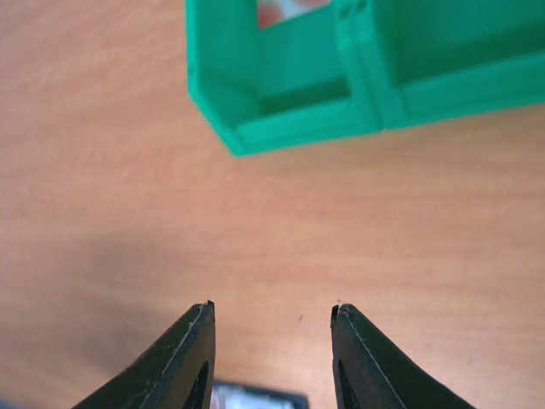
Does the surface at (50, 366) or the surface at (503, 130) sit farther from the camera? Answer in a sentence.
Checking the surface at (50, 366) against the surface at (503, 130), the farther from the camera turns out to be the surface at (50, 366).

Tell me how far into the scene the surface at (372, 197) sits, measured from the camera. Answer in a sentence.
Along the camera's viewing axis, the surface at (372, 197) is 250mm out.

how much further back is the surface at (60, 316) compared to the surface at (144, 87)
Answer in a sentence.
Seen from the camera, the surface at (60, 316) lies further off than the surface at (144, 87) by about 85mm.

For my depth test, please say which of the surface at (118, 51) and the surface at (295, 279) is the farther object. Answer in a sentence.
Between the surface at (118, 51) and the surface at (295, 279), the greater distance from the camera belongs to the surface at (118, 51).

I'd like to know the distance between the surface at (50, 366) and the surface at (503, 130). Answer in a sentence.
Going straight from the surface at (50, 366) to the surface at (503, 130) covers 597mm.

